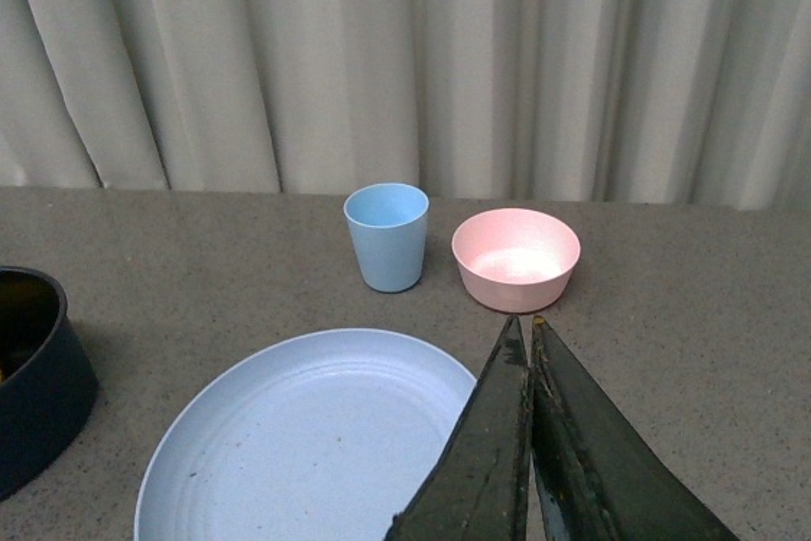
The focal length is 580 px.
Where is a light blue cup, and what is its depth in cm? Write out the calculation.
Position in the image: (383, 209)
Edge pixels: (386, 182), (386, 291)
Apparent size = 291 − 182 = 109 px
Physical size ≈ 10.7 cm
Depth = focal length × physical size ÷ apparent size = 580 × 10.7 ÷ 109 = 56.9 cm
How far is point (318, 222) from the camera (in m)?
0.658
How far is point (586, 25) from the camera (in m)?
0.611
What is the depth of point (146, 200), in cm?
70.3
